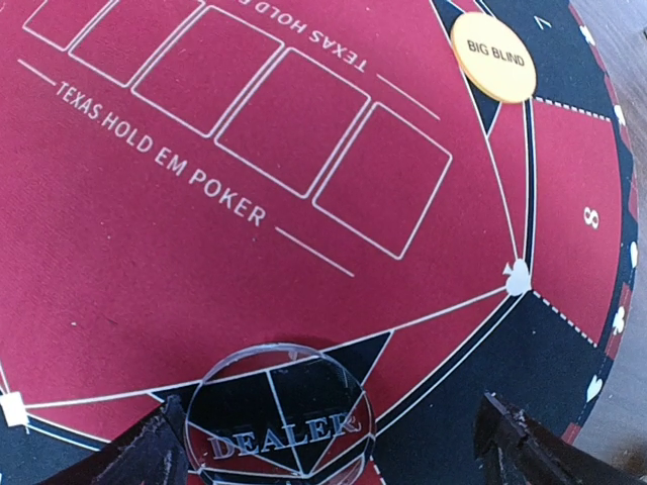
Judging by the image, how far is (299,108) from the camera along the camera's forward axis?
10.9 cm

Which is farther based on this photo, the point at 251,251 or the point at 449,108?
the point at 449,108

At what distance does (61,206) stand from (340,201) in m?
0.094

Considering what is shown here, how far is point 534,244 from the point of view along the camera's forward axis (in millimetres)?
128

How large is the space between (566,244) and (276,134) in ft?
0.443

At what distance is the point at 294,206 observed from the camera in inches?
4.18

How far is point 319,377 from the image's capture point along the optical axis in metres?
0.102

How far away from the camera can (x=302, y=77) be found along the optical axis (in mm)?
110

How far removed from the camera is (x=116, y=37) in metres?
0.095

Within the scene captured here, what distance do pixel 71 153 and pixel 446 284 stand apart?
13.8 centimetres

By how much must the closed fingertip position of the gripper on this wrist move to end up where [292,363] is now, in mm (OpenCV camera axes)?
(-13, -16, 9)

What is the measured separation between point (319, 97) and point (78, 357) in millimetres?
119

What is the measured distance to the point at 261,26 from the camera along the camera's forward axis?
4.24 inches

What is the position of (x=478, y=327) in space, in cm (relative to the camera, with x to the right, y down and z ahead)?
(5.7, 3.3, 11.9)

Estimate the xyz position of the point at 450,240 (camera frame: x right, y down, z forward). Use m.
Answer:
(0.044, 0.000, 0.118)

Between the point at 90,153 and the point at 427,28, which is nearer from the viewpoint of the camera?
the point at 90,153

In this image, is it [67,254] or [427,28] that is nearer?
[67,254]

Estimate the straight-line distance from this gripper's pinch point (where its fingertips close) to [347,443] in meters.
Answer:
0.016

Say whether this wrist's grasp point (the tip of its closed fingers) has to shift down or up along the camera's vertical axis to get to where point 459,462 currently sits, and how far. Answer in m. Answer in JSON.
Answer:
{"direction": "down", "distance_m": 0.037}

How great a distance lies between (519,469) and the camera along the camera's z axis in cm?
6.6

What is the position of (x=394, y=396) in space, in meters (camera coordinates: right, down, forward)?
(0.023, 0.054, 0.109)

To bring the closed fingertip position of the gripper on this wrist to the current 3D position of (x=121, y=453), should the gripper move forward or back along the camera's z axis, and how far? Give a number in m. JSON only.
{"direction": "back", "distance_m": 0.034}

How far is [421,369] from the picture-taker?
11.2cm

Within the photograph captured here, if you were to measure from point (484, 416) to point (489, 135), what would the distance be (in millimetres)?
106

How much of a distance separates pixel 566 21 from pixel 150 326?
27.5cm
